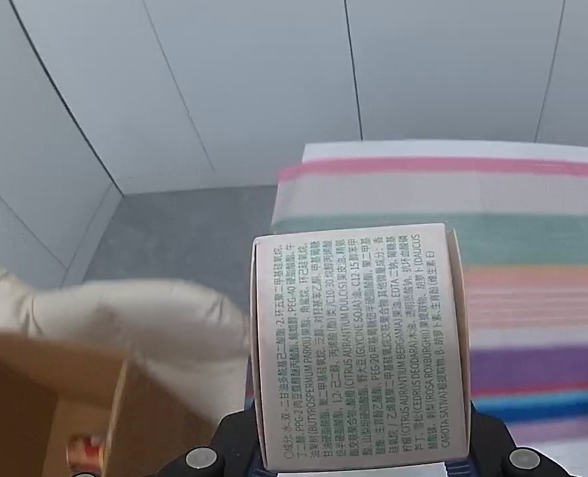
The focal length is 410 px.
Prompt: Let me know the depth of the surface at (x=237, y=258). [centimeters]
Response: 114.3 cm.

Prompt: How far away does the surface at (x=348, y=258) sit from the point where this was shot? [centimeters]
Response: 8.8 cm.

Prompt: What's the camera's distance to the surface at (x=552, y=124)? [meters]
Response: 0.878 m.

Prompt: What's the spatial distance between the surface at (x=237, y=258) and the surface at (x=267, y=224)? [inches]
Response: 5.3 in.

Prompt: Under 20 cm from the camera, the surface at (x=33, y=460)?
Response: No.

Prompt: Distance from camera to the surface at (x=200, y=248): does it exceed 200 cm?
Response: No.

